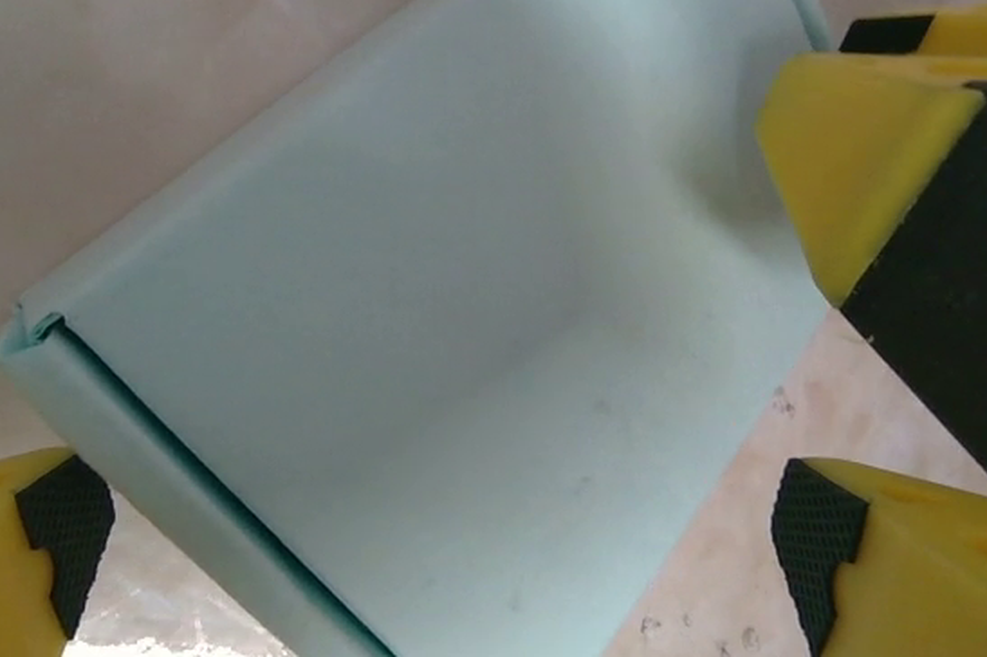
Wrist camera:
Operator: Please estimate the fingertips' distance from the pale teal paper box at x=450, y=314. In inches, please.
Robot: 0.9 in in a straight line.
